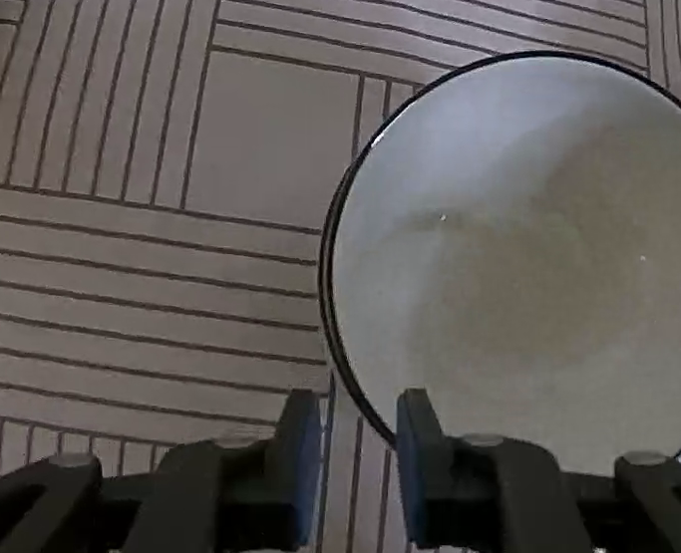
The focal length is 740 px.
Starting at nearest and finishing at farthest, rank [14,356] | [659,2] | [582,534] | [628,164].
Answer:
1. [582,534]
2. [628,164]
3. [14,356]
4. [659,2]

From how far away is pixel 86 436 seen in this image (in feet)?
0.742

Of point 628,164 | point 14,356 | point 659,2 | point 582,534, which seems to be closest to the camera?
point 582,534

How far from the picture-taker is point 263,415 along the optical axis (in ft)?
0.787

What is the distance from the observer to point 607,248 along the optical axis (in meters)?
0.180

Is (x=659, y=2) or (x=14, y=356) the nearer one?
(x=14, y=356)

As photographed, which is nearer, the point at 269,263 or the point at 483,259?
the point at 483,259

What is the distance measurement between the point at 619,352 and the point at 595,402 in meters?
0.014

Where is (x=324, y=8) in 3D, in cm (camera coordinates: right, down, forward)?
(-0.6, -10.0, 26.7)

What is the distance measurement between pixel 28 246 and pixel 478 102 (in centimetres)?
15.0

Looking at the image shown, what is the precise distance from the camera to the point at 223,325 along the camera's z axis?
242 mm

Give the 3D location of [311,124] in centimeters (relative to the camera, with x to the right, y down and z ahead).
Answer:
(-1.0, -5.4, 25.9)

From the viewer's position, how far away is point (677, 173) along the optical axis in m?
0.169

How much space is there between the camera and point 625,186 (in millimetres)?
175

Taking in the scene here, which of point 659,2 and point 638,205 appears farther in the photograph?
point 659,2

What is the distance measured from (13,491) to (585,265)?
0.478ft

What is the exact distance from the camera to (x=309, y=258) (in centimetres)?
25.2

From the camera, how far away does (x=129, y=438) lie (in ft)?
0.751

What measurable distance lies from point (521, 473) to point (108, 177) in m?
0.190

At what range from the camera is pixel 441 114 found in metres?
0.178

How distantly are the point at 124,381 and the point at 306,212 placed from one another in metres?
0.083

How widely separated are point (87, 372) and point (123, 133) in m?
0.081

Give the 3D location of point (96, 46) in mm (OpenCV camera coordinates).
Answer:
(-87, -81, 246)
